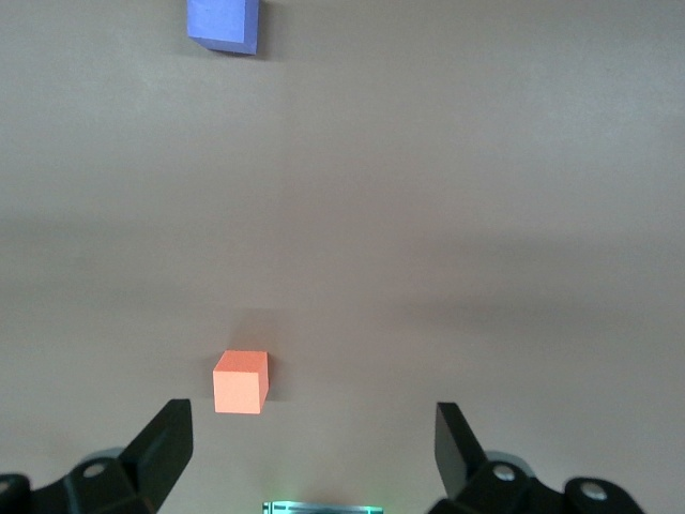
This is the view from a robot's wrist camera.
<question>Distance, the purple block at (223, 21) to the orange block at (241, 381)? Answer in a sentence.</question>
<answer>From the purple block at (223, 21) to the orange block at (241, 381) it is 42.2 centimetres.</answer>
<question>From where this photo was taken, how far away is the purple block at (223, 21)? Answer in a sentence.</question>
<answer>From the look of it, the purple block at (223, 21) is 42.4 centimetres from the camera.</answer>
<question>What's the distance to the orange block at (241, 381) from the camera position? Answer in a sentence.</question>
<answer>The orange block at (241, 381) is at a depth of 54.1 centimetres.</answer>
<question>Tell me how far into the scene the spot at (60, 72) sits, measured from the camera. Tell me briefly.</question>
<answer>The spot at (60, 72) sits 49.2 centimetres from the camera.</answer>
